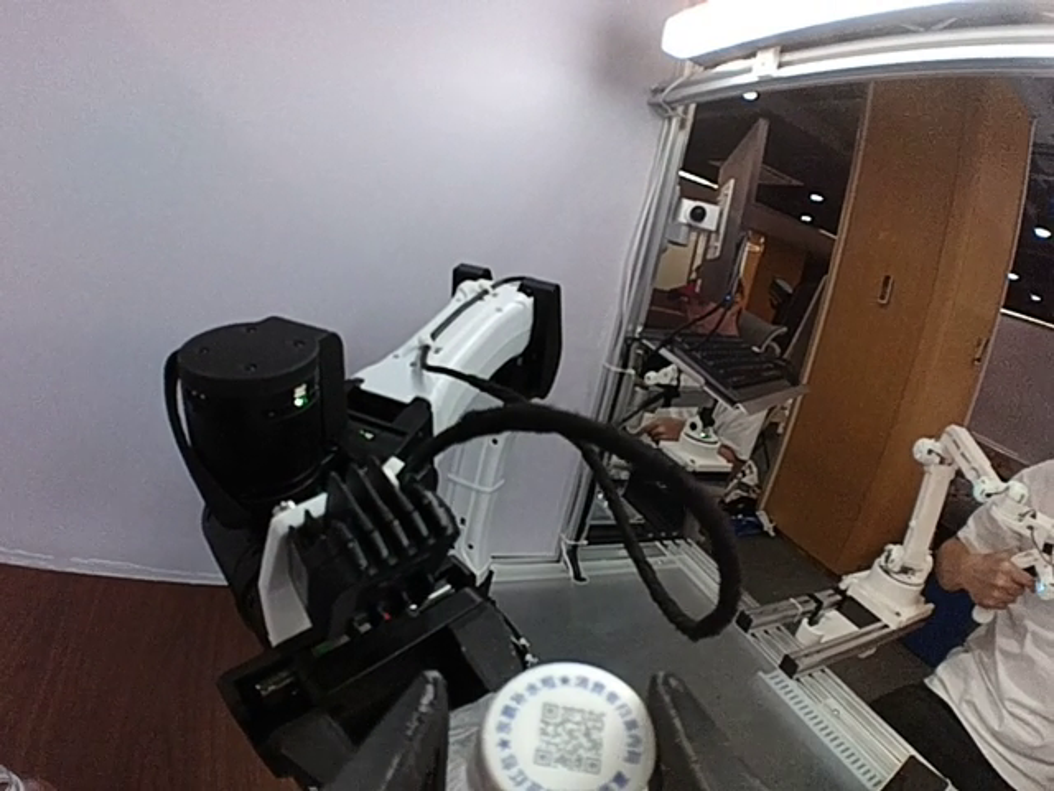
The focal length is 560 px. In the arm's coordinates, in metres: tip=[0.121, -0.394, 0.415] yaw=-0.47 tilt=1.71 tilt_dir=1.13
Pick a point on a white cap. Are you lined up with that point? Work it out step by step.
White cap: pixel (568, 729)
Spot straight below the gripper: (548, 700)
Gap right in the image ≈ 0.003 m
Gap up in the image ≈ -0.014 m
Image right, in the arm's axes = (cos(yaw), sin(yaw)) = (cos(-0.47), sin(-0.47)) = (0.892, -0.453)
Image up, in the arm's axes = (-sin(yaw), cos(yaw)) = (0.453, 0.892)
Move = gap right × image right + gap up × image up = 0.003 × (0.892, -0.453) + (-0.014) × (0.453, 0.892) = (-0.004, -0.014) m
Target = tip + move = (0.121, -0.394) + (-0.004, -0.014) = (0.117, -0.408) m
Distance to move = √((-0.004)² + (-0.014)²) = 0.015 m
Lined up (within 0.02 m)? 0.015 < 0.02, so yes
